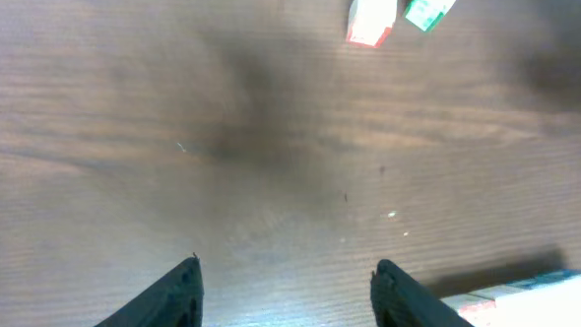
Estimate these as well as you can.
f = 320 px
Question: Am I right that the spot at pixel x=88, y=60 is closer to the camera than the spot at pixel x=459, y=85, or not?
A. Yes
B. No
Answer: A.

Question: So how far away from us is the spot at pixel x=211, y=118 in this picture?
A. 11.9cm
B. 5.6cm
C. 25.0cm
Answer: C.

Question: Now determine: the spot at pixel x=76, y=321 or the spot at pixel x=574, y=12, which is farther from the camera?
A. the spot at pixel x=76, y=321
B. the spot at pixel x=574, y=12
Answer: B.

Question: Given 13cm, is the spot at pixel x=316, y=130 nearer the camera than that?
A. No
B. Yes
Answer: A.

